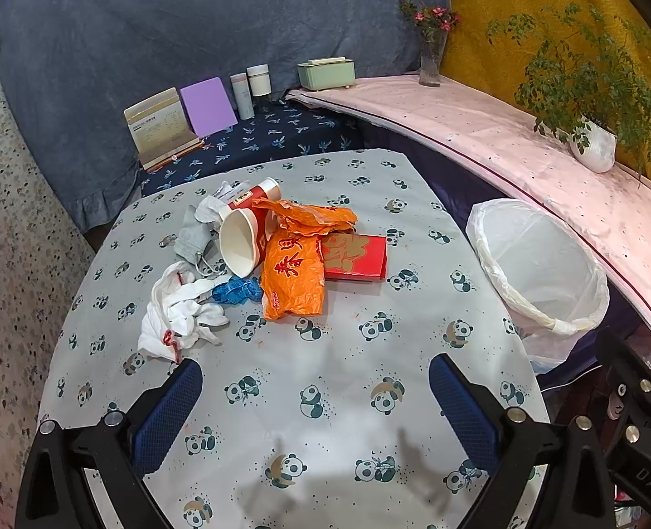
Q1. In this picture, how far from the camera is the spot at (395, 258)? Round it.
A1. 14 inches.

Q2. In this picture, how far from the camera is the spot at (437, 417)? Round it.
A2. 8 inches.

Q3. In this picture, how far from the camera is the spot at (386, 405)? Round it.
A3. 9 inches.

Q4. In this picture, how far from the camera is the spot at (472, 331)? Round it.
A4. 10 inches.

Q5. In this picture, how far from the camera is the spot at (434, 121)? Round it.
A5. 22 inches.

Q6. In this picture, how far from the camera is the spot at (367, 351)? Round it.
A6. 11 inches.

